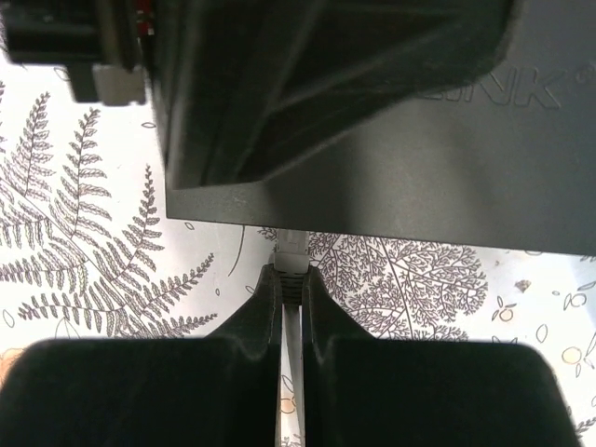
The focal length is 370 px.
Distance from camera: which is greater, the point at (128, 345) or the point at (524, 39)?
the point at (524, 39)
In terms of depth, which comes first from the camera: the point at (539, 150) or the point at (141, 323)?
the point at (539, 150)
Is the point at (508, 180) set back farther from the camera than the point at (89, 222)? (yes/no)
no
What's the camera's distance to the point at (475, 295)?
5.9 inches
